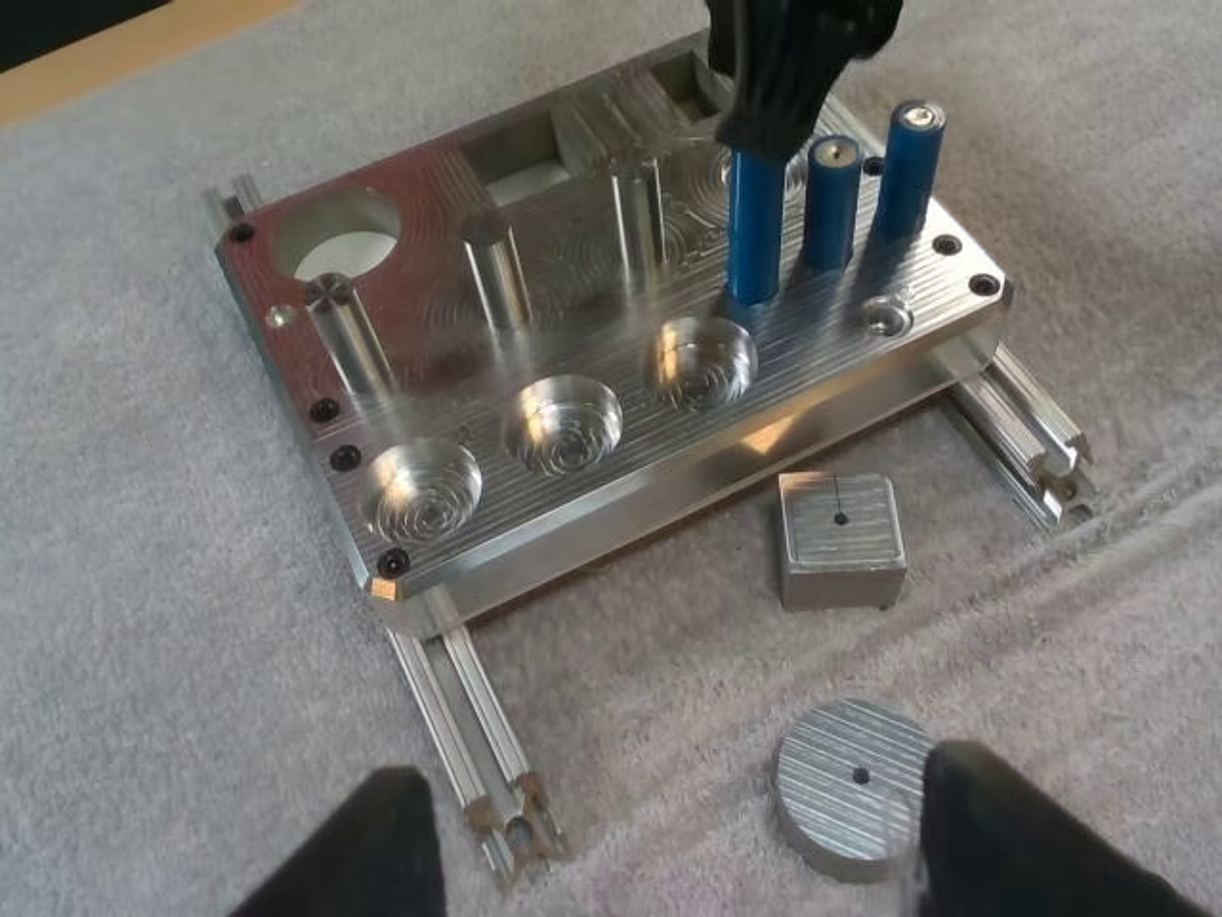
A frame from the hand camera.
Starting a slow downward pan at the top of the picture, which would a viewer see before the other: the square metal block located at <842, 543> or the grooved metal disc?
the square metal block
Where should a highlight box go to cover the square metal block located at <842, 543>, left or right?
right
